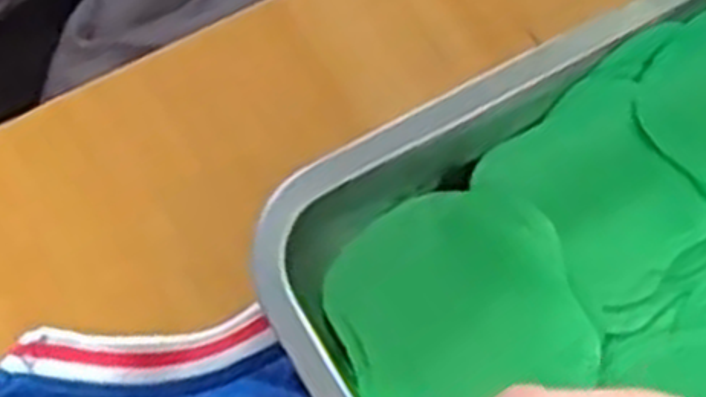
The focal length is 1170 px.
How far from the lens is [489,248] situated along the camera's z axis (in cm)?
40.9

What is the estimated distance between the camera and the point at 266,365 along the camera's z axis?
0.420 m

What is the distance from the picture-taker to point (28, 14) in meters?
0.986

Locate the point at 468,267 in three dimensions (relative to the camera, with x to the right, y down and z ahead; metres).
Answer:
(0.040, 0.024, 0.407)

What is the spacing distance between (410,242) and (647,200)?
89 mm

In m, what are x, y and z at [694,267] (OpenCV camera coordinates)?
(0.123, 0.025, 0.416)

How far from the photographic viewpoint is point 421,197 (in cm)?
43.2

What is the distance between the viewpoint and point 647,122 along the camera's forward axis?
440 mm

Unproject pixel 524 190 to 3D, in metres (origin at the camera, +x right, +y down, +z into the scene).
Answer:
(0.062, -0.003, 0.421)

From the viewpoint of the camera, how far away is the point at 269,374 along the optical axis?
1.373ft

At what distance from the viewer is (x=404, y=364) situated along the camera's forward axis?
394 mm

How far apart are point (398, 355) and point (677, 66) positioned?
0.533 feet

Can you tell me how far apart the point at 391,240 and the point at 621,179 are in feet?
0.289

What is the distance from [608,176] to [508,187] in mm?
39

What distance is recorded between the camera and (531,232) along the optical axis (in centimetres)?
41.1

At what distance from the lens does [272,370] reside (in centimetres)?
41.9

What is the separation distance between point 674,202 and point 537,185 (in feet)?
0.175
